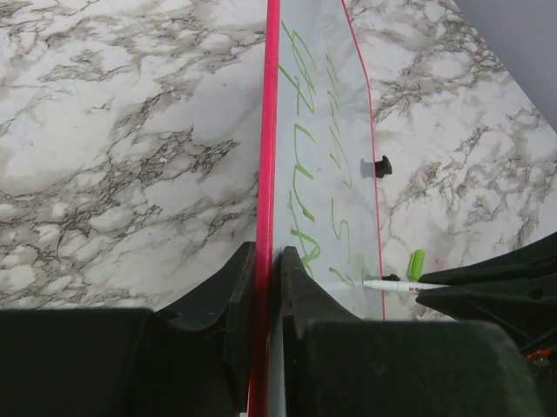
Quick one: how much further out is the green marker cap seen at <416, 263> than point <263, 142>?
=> 28.5 centimeters
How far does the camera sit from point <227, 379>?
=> 7.5 centimeters
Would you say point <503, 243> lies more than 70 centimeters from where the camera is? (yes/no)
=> No
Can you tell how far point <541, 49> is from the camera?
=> 60.2 centimeters
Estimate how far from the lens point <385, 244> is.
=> 43.6 centimeters
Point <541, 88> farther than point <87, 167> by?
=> 28.5 centimeters
